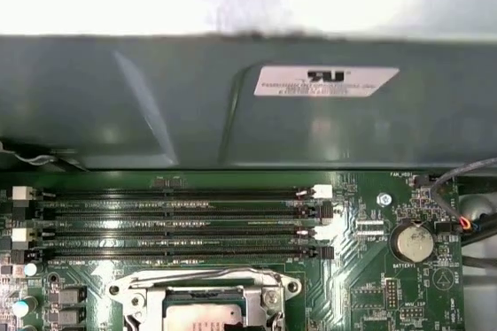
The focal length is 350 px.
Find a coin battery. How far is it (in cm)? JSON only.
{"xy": [410, 244], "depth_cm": 18.6}
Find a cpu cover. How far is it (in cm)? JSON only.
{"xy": [139, 327], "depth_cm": 17.7}
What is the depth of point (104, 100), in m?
0.095
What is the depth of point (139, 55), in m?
0.068
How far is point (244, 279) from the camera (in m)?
0.184
